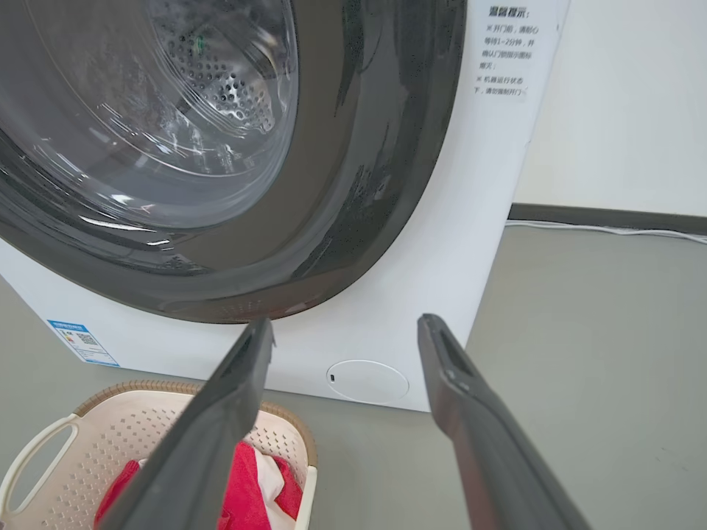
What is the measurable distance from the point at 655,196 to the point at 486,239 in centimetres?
58.5

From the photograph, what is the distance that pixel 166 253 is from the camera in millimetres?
337

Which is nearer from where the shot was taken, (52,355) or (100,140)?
(100,140)

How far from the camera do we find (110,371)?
0.578 m

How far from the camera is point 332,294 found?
302 millimetres

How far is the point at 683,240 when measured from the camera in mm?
705

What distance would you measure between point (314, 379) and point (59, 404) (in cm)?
42.5

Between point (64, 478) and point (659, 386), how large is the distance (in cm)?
76.5

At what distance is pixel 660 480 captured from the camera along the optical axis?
425mm

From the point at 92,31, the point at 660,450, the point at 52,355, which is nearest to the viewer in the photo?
the point at 92,31

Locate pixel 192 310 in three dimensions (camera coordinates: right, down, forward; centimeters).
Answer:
(-16.5, 4.7, 36.2)

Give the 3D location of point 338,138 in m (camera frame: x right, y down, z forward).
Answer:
(-0.009, -0.076, 0.216)

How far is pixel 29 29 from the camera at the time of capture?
260mm

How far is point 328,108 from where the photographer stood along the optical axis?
0.677 feet

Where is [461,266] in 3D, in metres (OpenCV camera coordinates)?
(0.091, 0.002, 0.311)

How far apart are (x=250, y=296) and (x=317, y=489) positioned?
0.898 feet

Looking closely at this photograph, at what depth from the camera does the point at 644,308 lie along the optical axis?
60.4 cm

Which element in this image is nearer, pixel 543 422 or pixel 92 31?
pixel 92 31

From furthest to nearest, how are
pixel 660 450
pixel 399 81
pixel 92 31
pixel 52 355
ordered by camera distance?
pixel 52 355 > pixel 660 450 > pixel 92 31 > pixel 399 81

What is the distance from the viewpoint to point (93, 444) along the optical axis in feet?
1.327

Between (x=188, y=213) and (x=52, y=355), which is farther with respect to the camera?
(x=52, y=355)

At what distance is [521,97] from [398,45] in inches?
3.58

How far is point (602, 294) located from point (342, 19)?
2.124 ft
